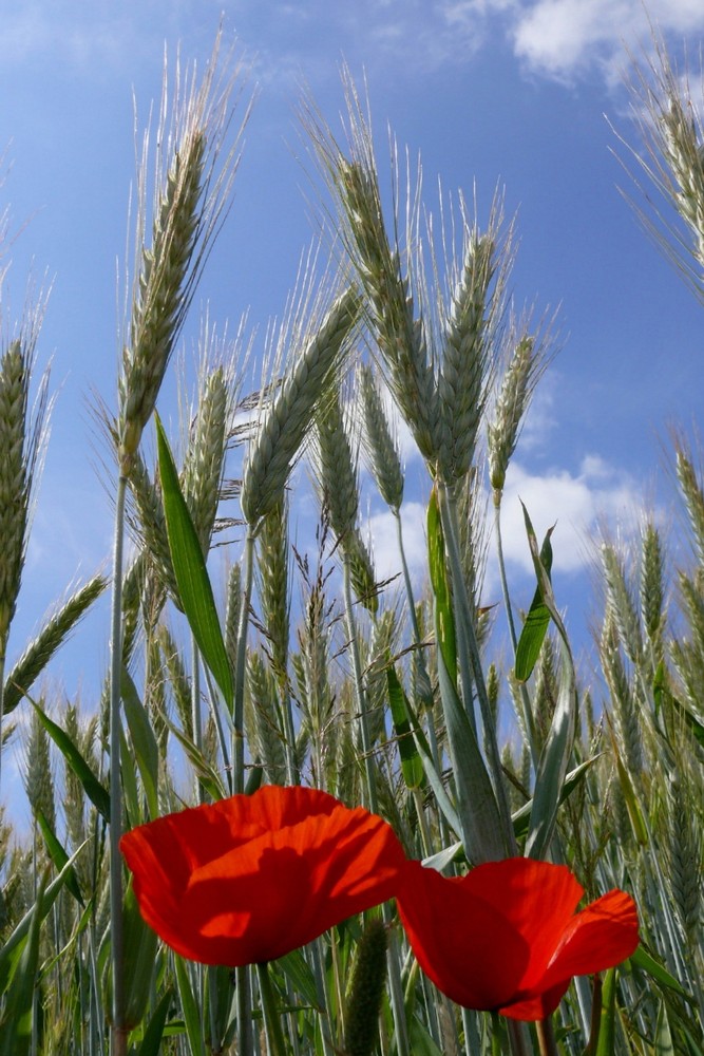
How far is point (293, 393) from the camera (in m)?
0.54
